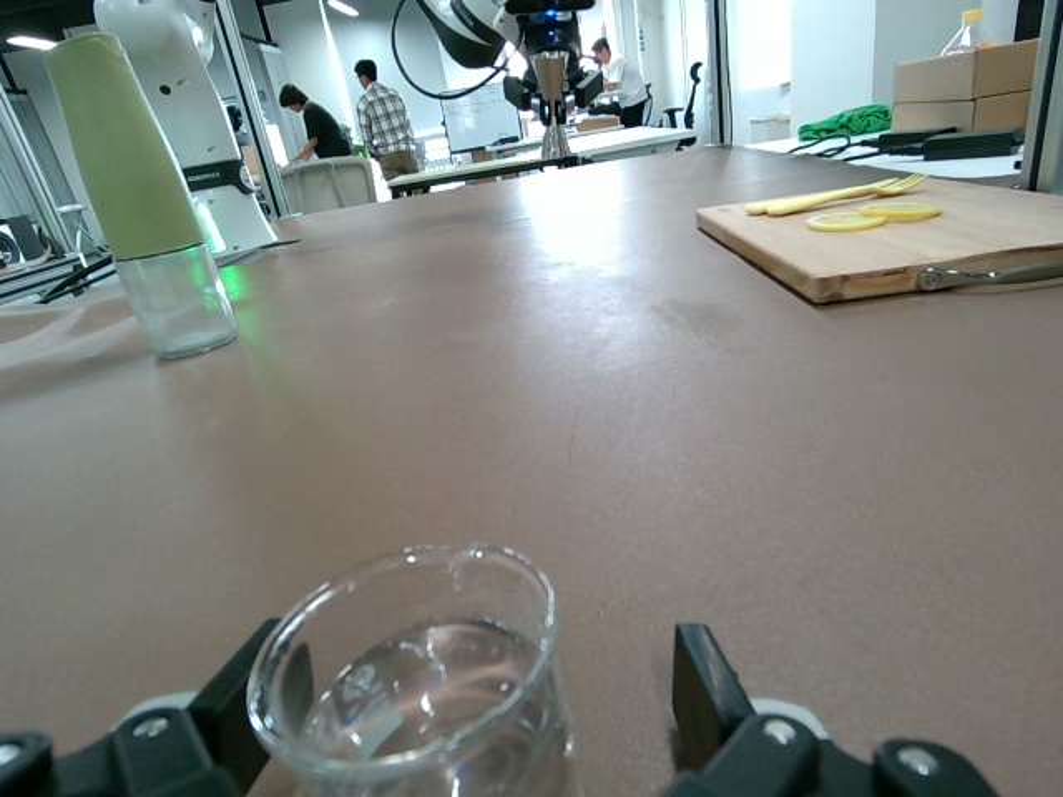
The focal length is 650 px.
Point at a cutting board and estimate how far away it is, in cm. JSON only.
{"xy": [987, 228], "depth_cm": 43.3}
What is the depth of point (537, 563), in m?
0.204
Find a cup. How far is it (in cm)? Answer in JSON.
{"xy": [407, 681], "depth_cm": 15.8}
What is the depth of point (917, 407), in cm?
25.7
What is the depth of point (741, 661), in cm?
15.6
